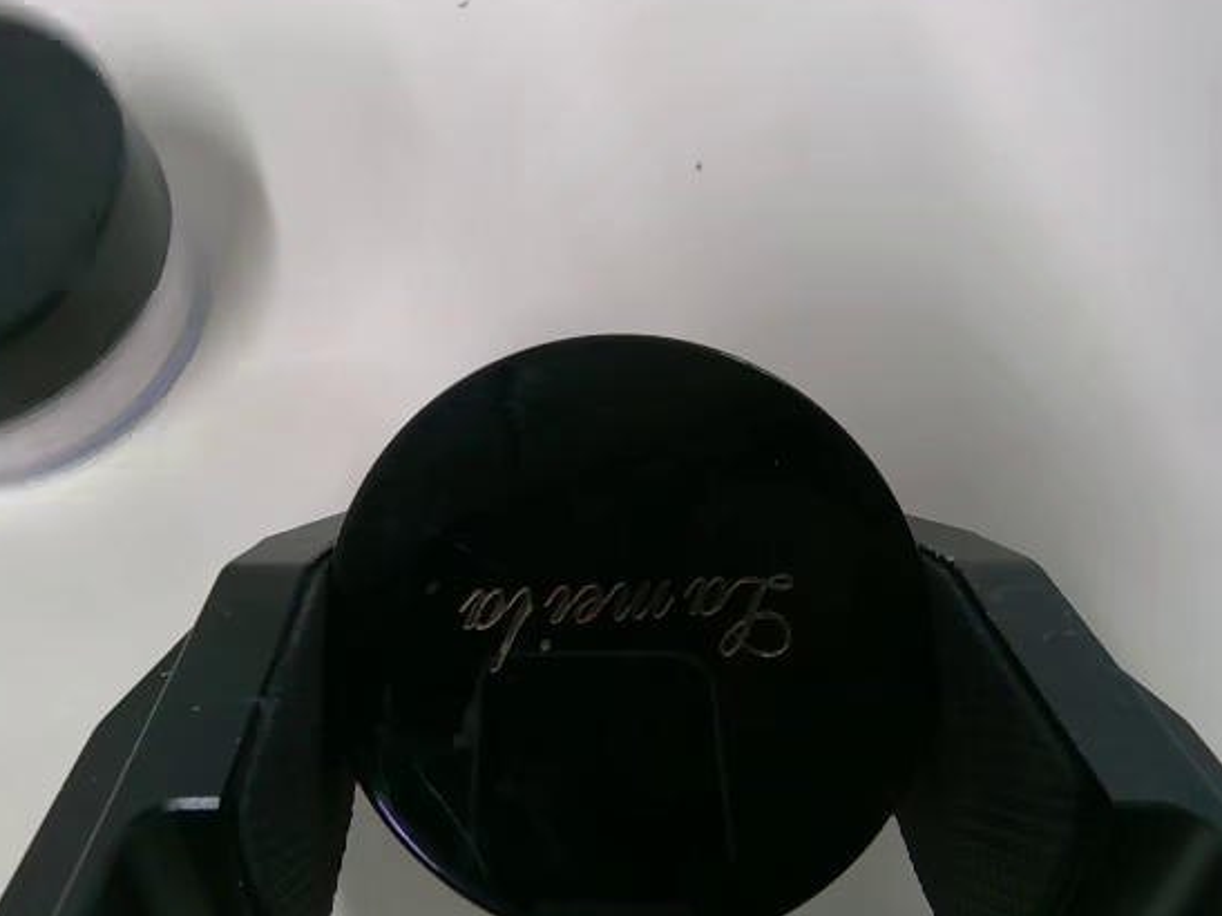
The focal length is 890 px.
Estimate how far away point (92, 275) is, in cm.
9.9
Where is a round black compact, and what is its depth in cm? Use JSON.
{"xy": [631, 646], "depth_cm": 7.2}
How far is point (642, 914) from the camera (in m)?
0.067
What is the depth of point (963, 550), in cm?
7.6
